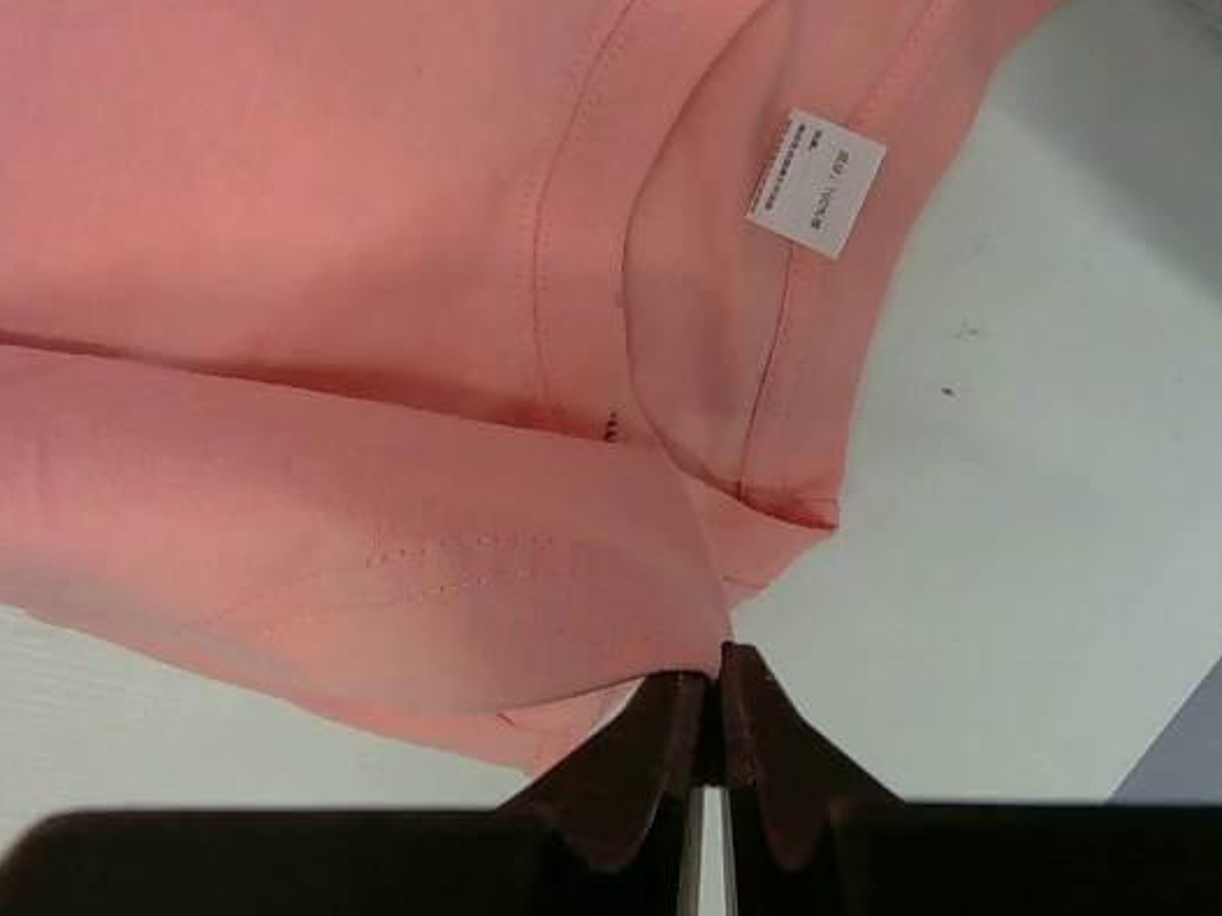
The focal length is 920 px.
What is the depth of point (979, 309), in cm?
24.2
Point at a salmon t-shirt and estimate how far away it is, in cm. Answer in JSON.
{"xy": [411, 402], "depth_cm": 21.1}
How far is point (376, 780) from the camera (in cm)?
26.2
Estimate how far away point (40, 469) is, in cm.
17.4
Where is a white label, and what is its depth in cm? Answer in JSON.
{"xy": [824, 165], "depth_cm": 19.3}
